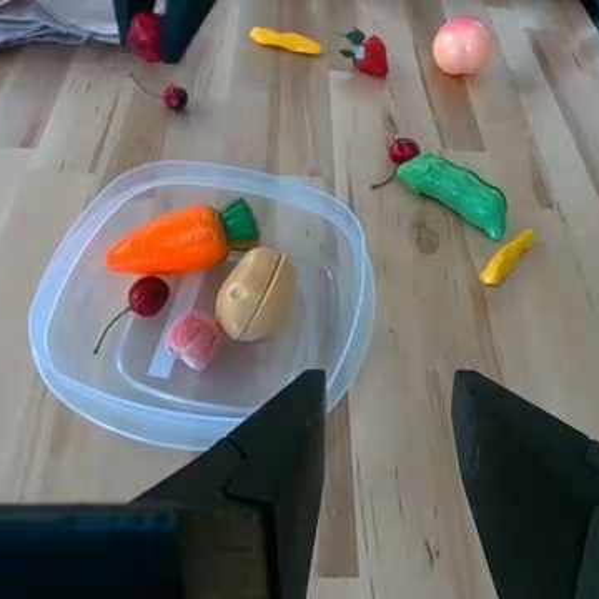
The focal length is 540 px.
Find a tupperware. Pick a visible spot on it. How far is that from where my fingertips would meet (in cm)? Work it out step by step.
Where the fingertips would meet: at (400, 399), depth ≈ 11.0 cm
Tupperware: at (170, 406), depth ≈ 28.3 cm
Forward = object depth - fingertip depth = 28.3 - 11.0 = 17.3 cm
Right of the fingertips ≈ -10.5 cm
Down from the fingertips ≈ 3.4 cm
Total distance = sqrt(forward^2 + right^2 + down^2) = sqrt(17.3^2 + (-10.5)^2 + 3.4^2) = 20.5 cm
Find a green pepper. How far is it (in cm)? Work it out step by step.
Location: (436, 180)
Edge pixels: (409, 161), (504, 218)
Size in pixels = sqrt((504 - 409)^2 + (218 - 161)^2) = 111 px
True size ≈ 8.1 cm
Distance from the camera = focal length * true size / size in pixels = 540 * 8.1 / 111 = 39.4 cm
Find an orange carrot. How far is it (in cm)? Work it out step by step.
Location: (185, 242)
Edge pixels: (107, 255), (256, 226)
Size in pixels = sqrt((256 - 107)^2 + (255 - 226)^2) = 152 px
True size ≈ 8.5 cm
Distance from the camera = focal length * true size / size in pixels = 540 * 8.5 / 152 = 30.2 cm
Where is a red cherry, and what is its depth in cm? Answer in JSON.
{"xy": [403, 150], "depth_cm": 41.3}
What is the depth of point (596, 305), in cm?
36.7
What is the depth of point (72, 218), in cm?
34.7
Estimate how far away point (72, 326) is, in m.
0.303
